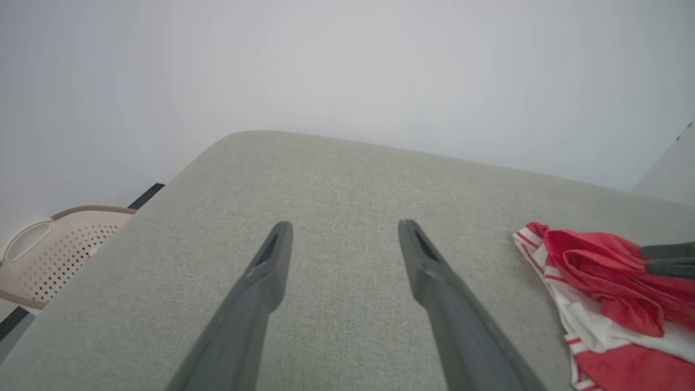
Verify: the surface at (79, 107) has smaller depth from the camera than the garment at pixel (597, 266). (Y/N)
N.
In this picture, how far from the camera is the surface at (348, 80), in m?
~0.524 m.
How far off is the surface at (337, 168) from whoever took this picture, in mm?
~390 mm.
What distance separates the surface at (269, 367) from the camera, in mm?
~185 mm.
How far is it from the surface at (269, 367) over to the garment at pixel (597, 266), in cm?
~28.5 cm.
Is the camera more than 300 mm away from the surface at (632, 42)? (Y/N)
Y.
